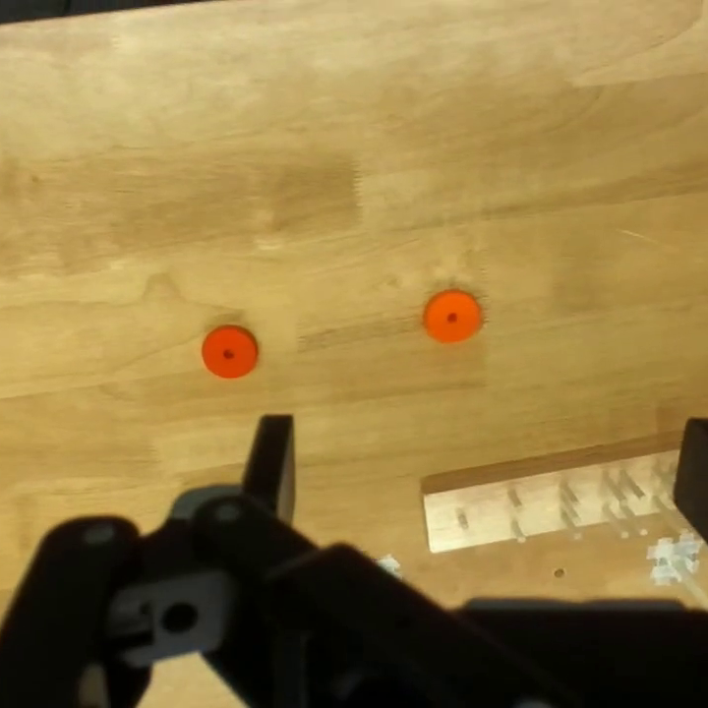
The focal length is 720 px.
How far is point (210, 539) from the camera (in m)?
0.108
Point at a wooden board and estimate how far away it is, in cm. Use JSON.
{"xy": [26, 198], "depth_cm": 45.5}
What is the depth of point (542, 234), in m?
0.492
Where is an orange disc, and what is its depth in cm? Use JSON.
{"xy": [231, 352], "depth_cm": 49.4}
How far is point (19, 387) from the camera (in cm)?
49.9
